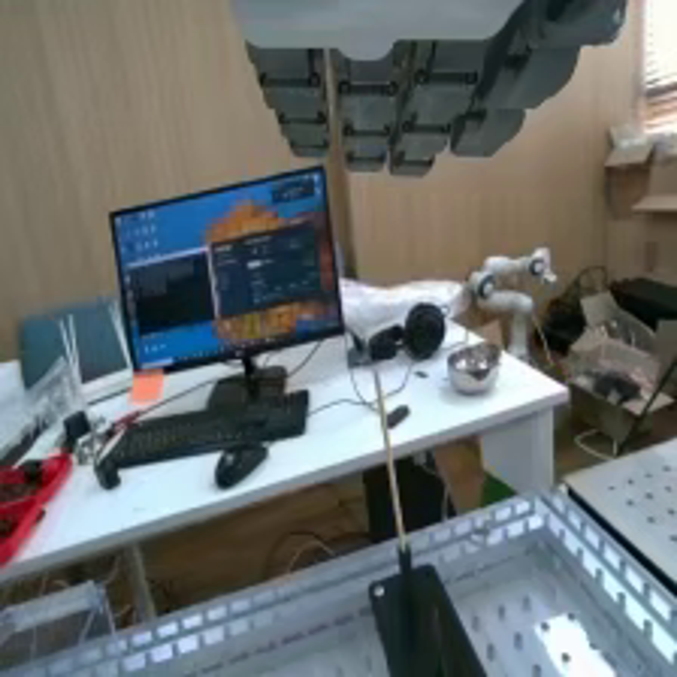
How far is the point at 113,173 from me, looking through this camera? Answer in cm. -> About 252 cm from the camera.
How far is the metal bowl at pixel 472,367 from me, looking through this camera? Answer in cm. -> About 87 cm from the camera.
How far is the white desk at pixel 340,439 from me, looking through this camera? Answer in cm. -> About 82 cm from the camera.
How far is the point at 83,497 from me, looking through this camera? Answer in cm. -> About 80 cm from the camera.
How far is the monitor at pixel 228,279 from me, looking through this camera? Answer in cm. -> About 105 cm from the camera.
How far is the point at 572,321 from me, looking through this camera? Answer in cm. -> About 285 cm from the camera.
